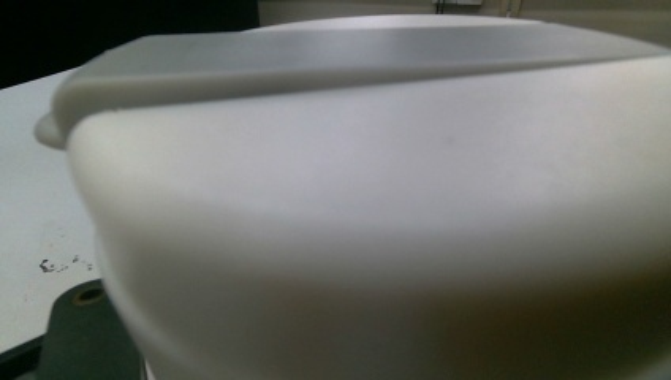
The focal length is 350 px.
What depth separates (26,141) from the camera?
30.3 centimetres

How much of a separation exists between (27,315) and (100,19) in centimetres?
96.4

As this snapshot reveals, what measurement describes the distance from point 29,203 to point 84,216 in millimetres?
49

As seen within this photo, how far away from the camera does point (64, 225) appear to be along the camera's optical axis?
0.674 feet

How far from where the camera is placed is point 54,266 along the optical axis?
0.179m

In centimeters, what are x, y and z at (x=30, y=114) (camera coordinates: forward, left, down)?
(35.4, 31.5, -7.8)

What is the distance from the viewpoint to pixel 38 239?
0.642ft

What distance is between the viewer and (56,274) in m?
0.174

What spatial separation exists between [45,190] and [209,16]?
102.7 centimetres

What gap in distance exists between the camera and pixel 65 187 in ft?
0.785

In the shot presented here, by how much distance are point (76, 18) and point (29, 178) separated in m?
0.801

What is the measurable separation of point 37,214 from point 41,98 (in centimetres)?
25.9

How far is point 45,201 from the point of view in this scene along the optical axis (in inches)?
8.90

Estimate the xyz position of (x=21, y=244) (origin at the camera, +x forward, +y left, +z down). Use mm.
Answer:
(193, 177, 31)

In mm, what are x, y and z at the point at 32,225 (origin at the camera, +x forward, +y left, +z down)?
(206, 183, 22)

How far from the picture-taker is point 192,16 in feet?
3.399

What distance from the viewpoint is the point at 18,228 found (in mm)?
205
